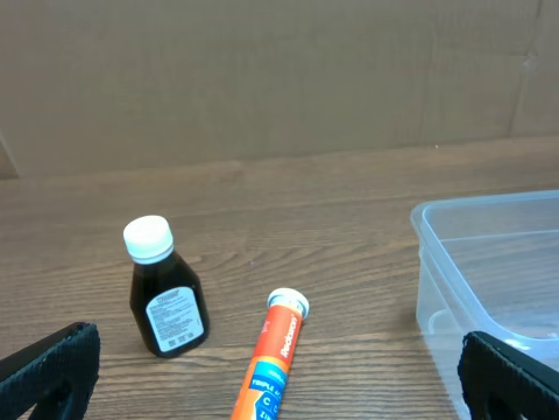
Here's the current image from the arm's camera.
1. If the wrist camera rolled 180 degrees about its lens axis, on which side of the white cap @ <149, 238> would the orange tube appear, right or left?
left
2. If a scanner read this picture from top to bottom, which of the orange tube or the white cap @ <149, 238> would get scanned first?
the white cap
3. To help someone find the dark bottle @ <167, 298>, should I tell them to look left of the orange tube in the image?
yes
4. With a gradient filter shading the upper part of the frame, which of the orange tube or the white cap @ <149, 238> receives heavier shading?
the white cap
